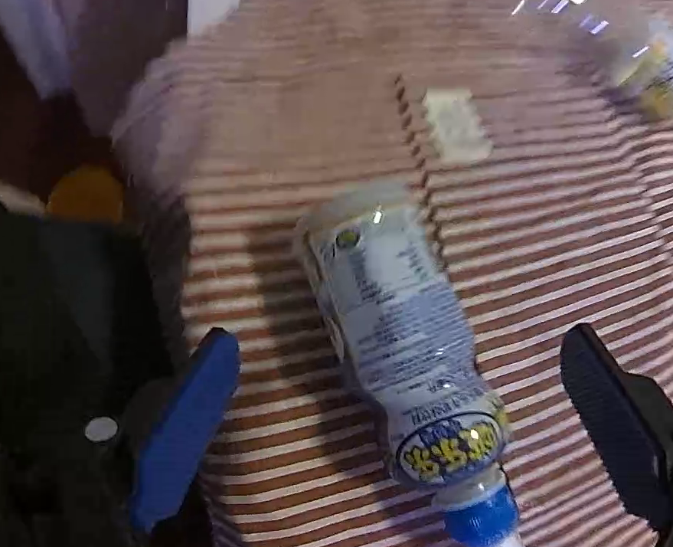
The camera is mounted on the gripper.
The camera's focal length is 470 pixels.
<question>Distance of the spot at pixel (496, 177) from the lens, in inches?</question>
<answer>9 inches, roughly.</answer>
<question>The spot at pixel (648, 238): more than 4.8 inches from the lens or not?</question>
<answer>Yes.</answer>
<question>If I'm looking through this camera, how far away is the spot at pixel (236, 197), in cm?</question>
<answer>23 centimeters from the camera.</answer>
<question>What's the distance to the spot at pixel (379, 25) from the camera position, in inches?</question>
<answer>About 10 inches.</answer>
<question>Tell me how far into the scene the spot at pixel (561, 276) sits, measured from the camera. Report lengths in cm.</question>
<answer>Depth: 23 centimeters.</answer>
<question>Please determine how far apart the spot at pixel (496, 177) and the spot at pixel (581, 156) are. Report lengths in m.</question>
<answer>Roughly 0.06 meters in a straight line.</answer>
